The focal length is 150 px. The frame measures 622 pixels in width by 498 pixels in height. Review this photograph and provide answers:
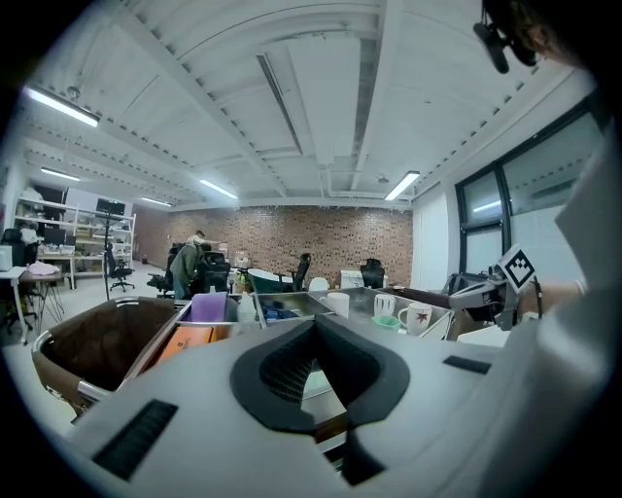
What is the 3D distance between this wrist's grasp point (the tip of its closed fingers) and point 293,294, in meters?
0.519

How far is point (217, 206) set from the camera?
12.659 feet

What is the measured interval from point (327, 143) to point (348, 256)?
2.568 meters

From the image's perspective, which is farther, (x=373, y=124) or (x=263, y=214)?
(x=263, y=214)

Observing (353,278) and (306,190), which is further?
(306,190)

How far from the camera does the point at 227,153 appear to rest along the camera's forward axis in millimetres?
2125

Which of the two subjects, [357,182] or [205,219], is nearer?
[357,182]

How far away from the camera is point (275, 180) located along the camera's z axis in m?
3.062

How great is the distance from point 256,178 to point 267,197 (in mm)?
736

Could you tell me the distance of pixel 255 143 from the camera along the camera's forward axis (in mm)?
1956

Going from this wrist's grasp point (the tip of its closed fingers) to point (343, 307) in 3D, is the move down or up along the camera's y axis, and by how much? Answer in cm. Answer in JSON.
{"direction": "down", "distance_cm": 16.8}

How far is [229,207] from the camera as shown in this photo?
154.25 inches

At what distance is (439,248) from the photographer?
2296mm

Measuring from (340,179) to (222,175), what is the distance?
2698 millimetres

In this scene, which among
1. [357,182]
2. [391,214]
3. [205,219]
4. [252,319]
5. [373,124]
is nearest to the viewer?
[252,319]

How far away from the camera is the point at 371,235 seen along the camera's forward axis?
348.7cm

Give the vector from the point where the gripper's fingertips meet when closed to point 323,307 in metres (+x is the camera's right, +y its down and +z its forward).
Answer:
(0.028, 0.151, 0.354)

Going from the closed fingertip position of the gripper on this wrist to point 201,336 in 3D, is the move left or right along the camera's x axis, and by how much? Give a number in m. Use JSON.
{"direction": "left", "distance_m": 0.219}

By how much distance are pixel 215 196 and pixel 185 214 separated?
1.573 meters

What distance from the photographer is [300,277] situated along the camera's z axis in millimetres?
2602

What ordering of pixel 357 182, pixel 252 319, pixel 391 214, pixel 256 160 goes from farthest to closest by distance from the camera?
pixel 391 214, pixel 357 182, pixel 256 160, pixel 252 319

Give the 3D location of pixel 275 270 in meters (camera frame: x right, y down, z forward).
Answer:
(-0.954, 0.645, 3.718)

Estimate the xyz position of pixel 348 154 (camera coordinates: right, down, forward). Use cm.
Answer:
(47.9, -122.0, 173.0)

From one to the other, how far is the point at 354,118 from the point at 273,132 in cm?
119.1

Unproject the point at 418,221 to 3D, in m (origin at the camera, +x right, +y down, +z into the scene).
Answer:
(2.590, -0.607, 3.105)

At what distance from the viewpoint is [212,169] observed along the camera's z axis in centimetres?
258.9

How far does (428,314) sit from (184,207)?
601.1 centimetres
